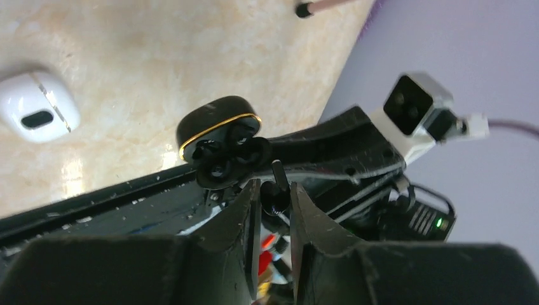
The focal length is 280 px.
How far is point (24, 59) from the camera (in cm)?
19.5
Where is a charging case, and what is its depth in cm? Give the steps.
Pixel: (40, 114)
Opposite edges: (25, 73), (48, 141)
Span in the image = sqrt((48 - 25)^2 + (141 - 73)^2) = 72 px
Real span: about 5.3 cm
Depth = focal length * real span / span in the image = 280 * 5.3 / 72 = 20.6 cm
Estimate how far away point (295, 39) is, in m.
0.430
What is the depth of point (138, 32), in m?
0.244
